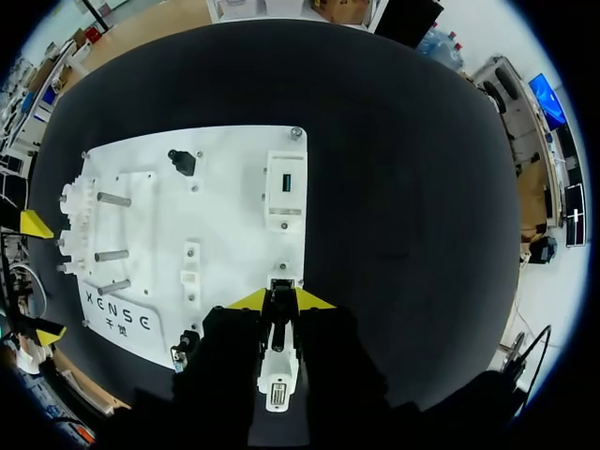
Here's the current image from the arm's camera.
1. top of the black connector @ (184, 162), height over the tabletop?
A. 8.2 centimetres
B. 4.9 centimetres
B
